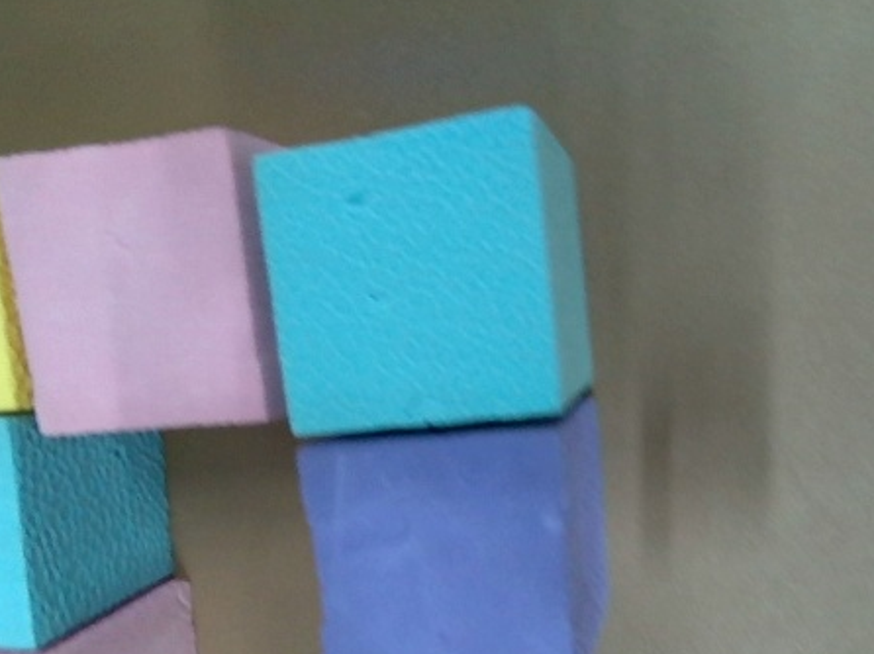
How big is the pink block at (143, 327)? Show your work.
Real size ≈ 6.1 cm
Edges: (133, 142), (149, 428)
Size in pixels = √((149 − 133)² + (428 − 142)²) = 286 px
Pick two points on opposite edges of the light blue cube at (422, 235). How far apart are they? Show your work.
Real size ≈ 5.9 cm
Edges: (408, 127), (447, 426)
Size in pixels = √((447 − 408)² + (426 − 127)²) = 302 px
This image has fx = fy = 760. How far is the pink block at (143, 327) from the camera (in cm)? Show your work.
Distance from the camera = focal length × real size / size in pixels = 760 × 6.1 / 286 = 16.2 cm
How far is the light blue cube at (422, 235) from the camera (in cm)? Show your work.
Distance from the camera = focal length × real size / size in pixels = 760 × 5.9 / 302 = 14.8 cm
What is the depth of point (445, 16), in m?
0.201
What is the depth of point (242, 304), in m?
0.160
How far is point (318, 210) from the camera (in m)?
0.153
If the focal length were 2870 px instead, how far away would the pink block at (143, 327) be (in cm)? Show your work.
Distance from the camera = focal length × real size / size in pixels = 2870 × 6.1 / 286 = 61.2 cm
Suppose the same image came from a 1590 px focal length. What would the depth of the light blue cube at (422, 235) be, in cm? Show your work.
Distance from the camera = focal length × real size / size in pixels = 1590 × 5.9 / 302 = 31.1 cm
